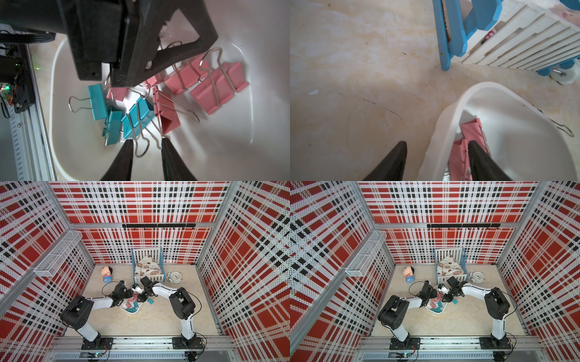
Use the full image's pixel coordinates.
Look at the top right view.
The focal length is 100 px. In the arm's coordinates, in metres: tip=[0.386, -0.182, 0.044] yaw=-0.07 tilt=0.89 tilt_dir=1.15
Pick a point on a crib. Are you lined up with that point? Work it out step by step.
Crib: at (517, 39)
Where the gripper would land if lowered straight down: (425, 142)
Gap right in the image ≈ 0.102 m
Gap up in the image ≈ 0.119 m
Image right, in the arm's axes = (cos(yaw), sin(yaw)) = (cos(-0.07), sin(-0.07)) = (0.998, -0.070)
Image up, in the arm's axes = (-sin(yaw), cos(yaw)) = (0.070, 0.998)
Move = gap right × image right + gap up × image up = 0.102 × (0.998, -0.070) + 0.119 × (0.070, 0.998) = (0.110, 0.112) m
New position = tip + move = (0.386, -0.182) + (0.110, 0.112) = (0.496, -0.070) m
Distance to move = √(0.110² + 0.112²) = 0.157 m
Lined up (within 0.02 m)? 0.157 ≥ 0.02, so no
